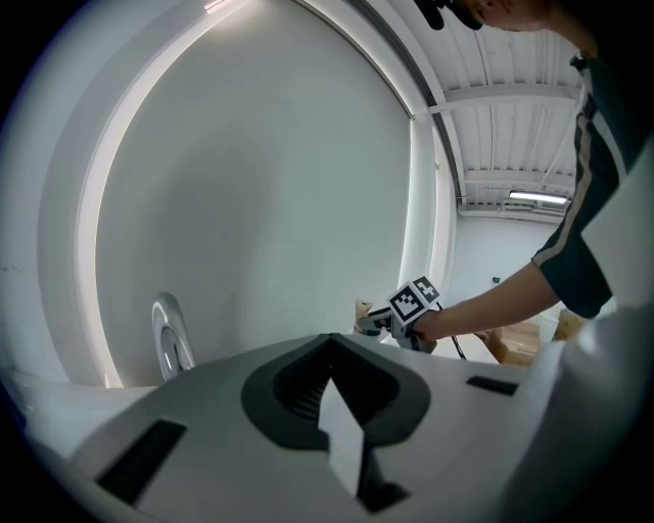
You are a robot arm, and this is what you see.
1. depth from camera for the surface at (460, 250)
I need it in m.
~2.99 m
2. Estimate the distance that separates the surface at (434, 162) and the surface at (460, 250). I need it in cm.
~303 cm
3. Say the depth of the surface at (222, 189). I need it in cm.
~31 cm
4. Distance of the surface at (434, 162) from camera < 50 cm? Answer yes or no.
No
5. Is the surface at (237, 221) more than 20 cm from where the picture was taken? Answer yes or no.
Yes
